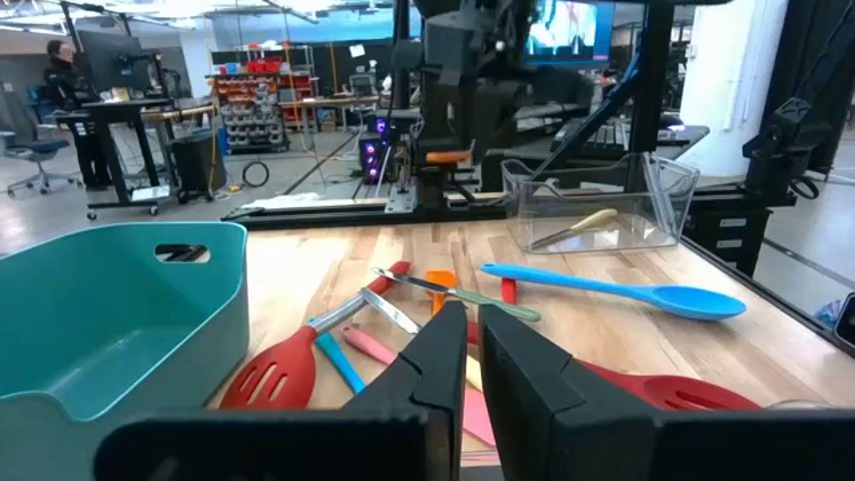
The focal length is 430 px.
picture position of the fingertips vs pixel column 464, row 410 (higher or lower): higher
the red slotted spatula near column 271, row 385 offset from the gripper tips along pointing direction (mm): 189
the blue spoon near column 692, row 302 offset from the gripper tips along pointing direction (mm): 319
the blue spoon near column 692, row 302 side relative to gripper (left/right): right
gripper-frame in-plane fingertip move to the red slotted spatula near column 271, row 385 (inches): 5.5 to the left; 6.7 down
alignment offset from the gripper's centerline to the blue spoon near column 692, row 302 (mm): 271 to the right; 162 down
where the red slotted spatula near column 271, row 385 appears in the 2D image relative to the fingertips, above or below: below
